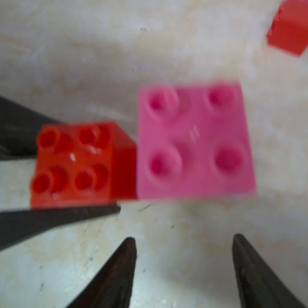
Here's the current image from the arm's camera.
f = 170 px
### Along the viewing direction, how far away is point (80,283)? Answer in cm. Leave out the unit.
15.8

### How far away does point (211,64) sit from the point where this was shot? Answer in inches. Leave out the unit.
7.3

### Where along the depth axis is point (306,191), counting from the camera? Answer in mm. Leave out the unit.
132

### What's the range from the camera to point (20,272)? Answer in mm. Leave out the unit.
172

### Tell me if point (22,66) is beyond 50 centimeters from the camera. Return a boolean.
False

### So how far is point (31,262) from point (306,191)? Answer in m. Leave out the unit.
0.246

